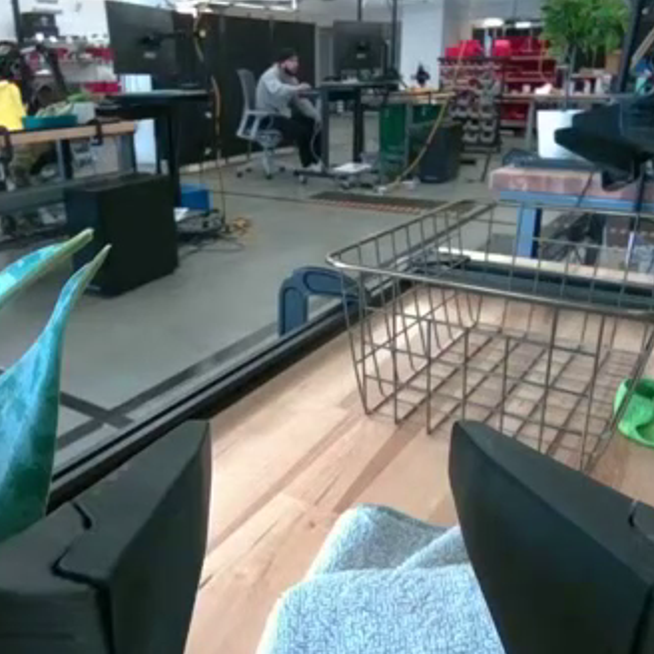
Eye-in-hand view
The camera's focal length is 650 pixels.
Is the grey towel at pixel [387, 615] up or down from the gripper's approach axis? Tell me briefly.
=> Shift down.
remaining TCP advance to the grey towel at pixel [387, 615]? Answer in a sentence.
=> Along the tool axis, the grey towel at pixel [387, 615] sits beyond the tool tip by 9.6 centimeters.
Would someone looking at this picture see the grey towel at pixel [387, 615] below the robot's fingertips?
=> Yes.
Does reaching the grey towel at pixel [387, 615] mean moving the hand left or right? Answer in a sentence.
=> To grasp the grey towel at pixel [387, 615], the jaws have to slide right.
